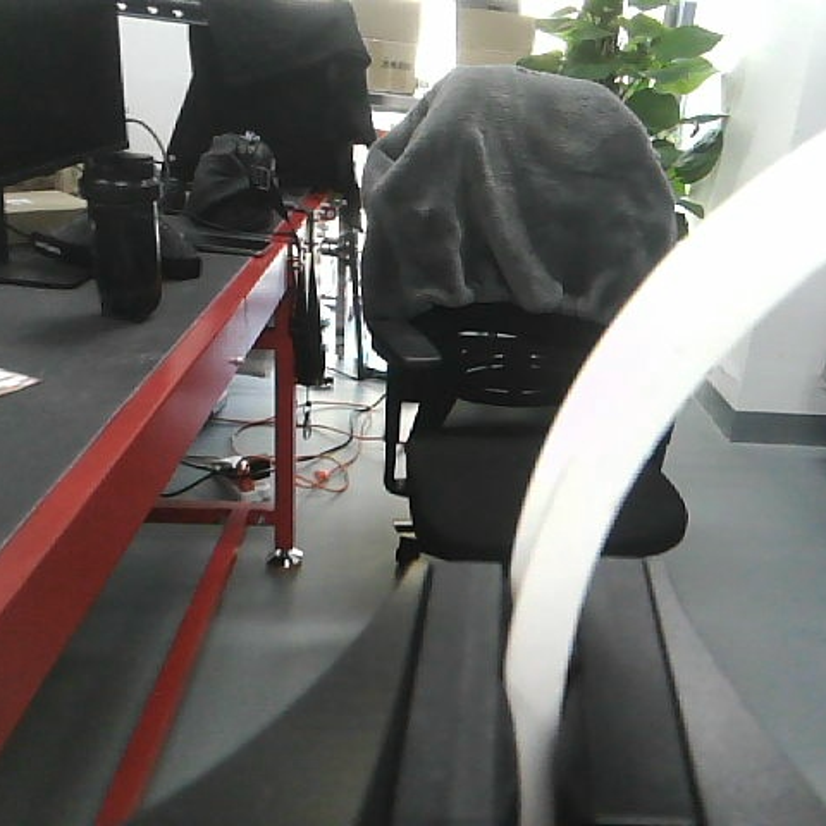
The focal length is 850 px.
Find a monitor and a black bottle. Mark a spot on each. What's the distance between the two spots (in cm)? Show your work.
Monitor: at (50, 88), depth ≈ 120.6 cm
Black bottle: at (126, 233), depth ≈ 106.2 cm
Gap across the image ≈ 28.5 cm
Depth gap = 120.6 − 106.2 = 14.4 cm
Straight-line distance = √(gap across the image² + depth gap²) = √(28.5² + 14.4²) = 31.9 cm
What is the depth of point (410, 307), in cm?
164.4
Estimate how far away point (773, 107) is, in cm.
251.3
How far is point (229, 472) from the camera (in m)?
2.178
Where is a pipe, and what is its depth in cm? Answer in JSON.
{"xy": [584, 467], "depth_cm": 8.5}
